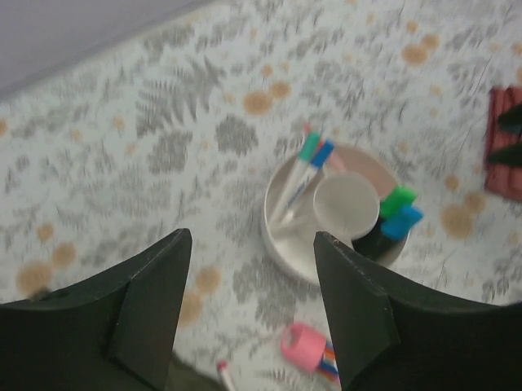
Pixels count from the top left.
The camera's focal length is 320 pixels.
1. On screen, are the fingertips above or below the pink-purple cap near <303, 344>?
above
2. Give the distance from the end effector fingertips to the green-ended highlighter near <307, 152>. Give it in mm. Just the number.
195
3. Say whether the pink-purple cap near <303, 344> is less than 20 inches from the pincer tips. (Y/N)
Y
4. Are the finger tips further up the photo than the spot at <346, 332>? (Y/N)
Y
